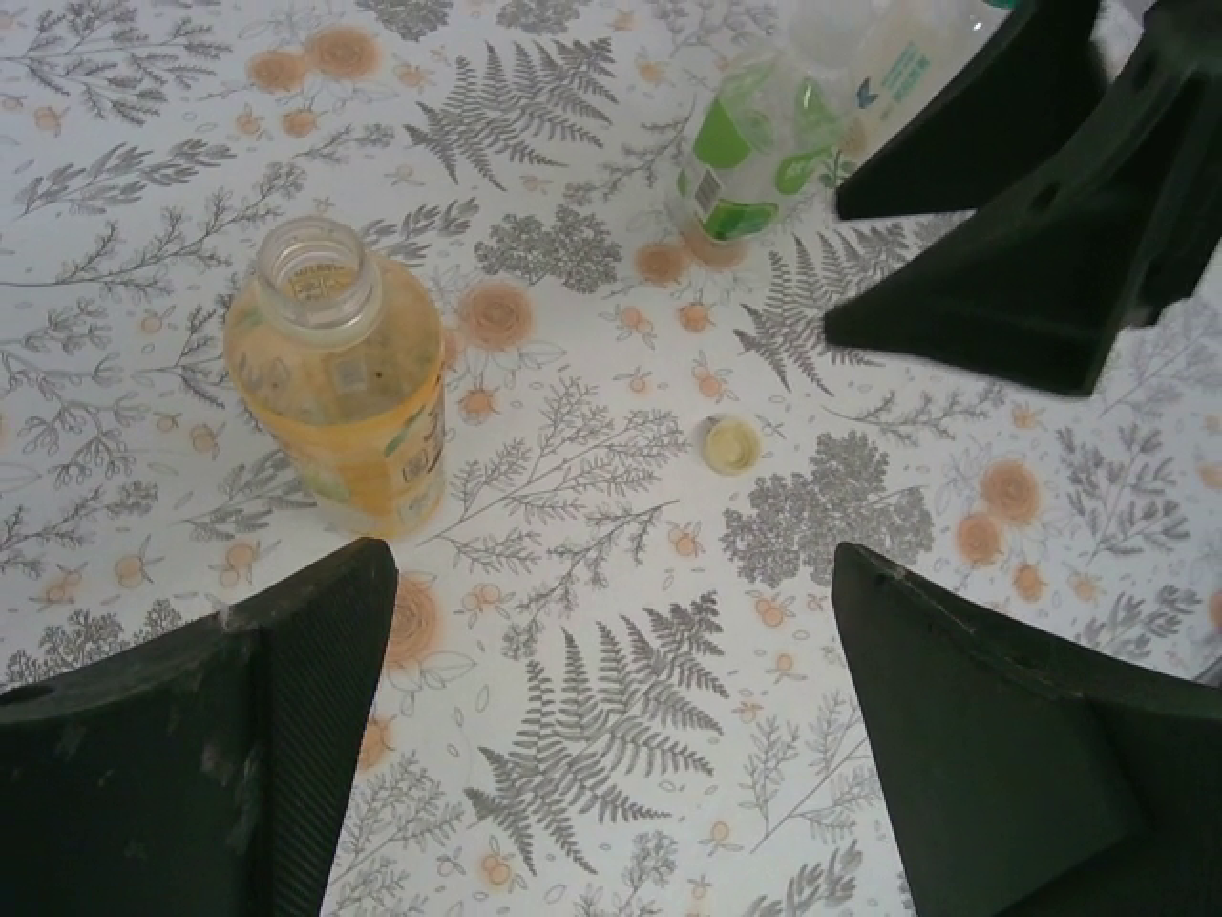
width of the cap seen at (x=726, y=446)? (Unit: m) 0.034 m
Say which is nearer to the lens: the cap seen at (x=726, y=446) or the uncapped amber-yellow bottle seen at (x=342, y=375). The uncapped amber-yellow bottle
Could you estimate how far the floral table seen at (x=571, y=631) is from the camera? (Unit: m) 0.375 m
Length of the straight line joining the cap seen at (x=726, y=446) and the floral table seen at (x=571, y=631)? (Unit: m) 0.135 m
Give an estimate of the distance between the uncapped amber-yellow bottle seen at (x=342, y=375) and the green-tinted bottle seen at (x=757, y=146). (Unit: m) 0.259 m
